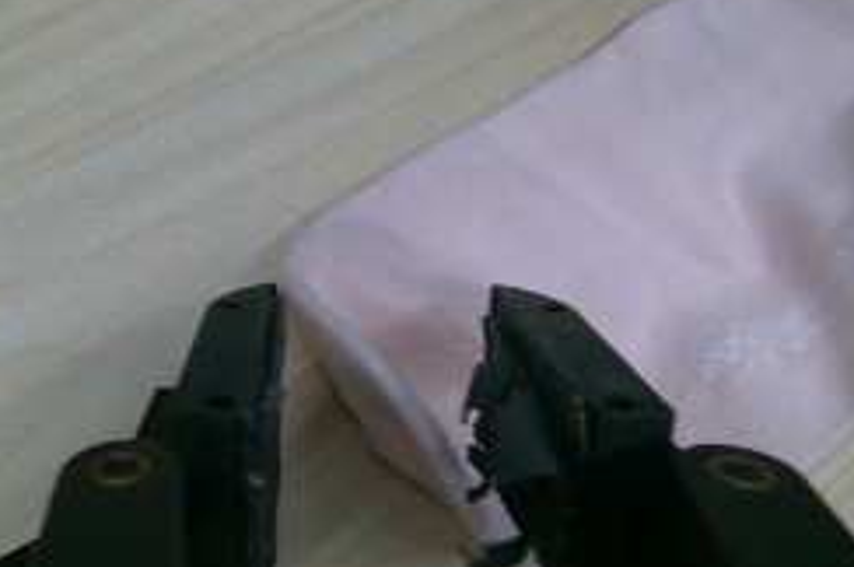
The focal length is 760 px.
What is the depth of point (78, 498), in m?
0.066
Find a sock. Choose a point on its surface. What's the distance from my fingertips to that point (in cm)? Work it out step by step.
Where the fingertips would meet: at (383, 362), depth: about 11.4 cm
Sock: at (701, 187), depth: about 14.2 cm
Ahead = object depth - fingertip depth = 14.2 - 11.4 = 2.8 cm
Right of the fingertips: about 6.2 cm
Down from the fingertips: about -3.1 cm
Distance = sqrt(ahead^2 + right^2 + down^2) = sqrt(2.8^2 + 6.2^2 + (-3.1)^2) = 7.5 cm
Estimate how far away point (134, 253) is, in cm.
13.0
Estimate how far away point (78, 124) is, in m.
0.135
